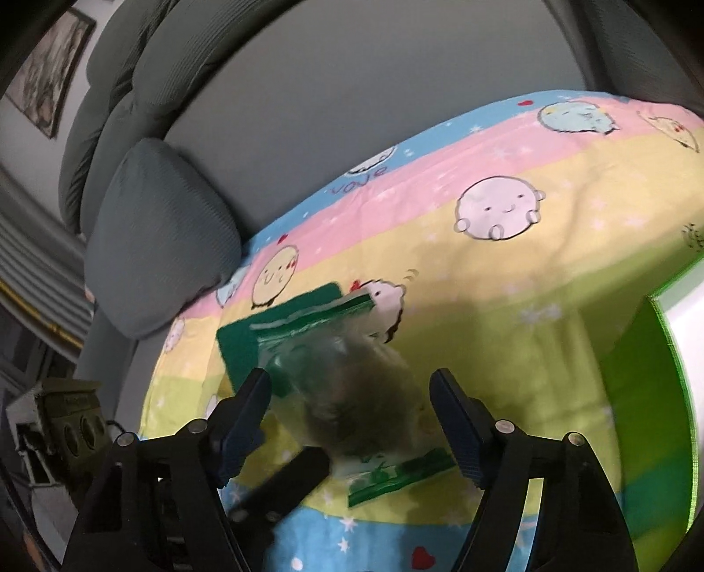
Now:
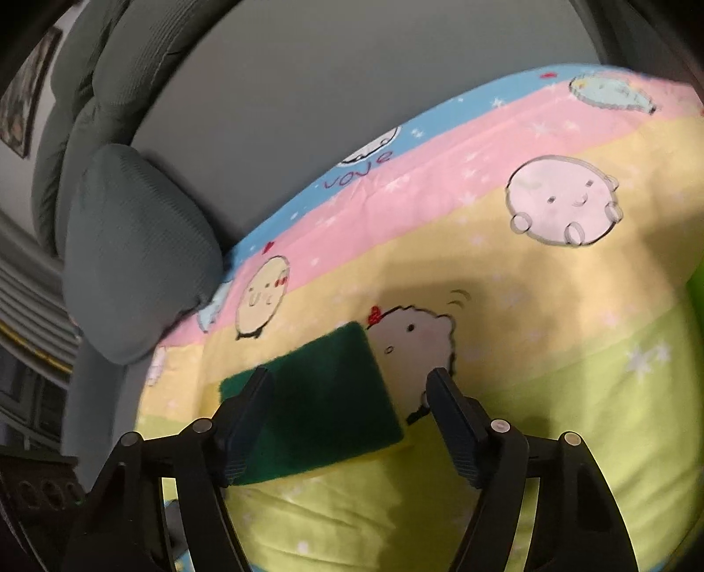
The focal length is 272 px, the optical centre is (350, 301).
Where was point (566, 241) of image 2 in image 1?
[489, 237]
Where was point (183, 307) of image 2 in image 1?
[204, 285]
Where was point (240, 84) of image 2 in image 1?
[266, 99]
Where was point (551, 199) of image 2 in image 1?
[488, 208]
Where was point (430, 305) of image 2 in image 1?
[391, 279]
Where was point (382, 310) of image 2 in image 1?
[360, 283]
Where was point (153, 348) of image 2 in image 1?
[171, 320]
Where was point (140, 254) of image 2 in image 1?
[171, 236]
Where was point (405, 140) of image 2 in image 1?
[398, 157]
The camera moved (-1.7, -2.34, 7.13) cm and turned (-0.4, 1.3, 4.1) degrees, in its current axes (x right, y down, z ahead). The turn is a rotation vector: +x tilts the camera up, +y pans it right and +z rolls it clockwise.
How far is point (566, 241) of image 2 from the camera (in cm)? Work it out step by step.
Match in image 1: (489, 237)
Lens distortion: too large to triangulate
Depth by eye ~ 10.4 cm
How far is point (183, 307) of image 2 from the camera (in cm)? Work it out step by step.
Match in image 1: (204, 285)
Lens distortion: too large to triangulate
Depth by eye ~ 37.0 cm
